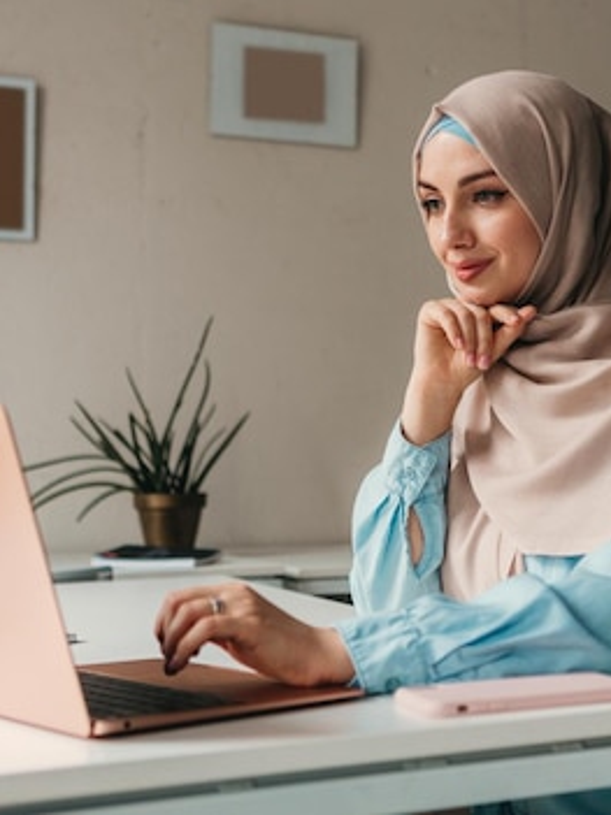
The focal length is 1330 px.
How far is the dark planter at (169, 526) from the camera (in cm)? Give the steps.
Endpoints: (132, 503), (206, 503)
Actual size ≈ 15.6 cm
Apparent size = 206 - 132 = 74 px
Distance = focal length * actual size / apparent size = 1330 * 15.6 / 74 = 280.4 cm
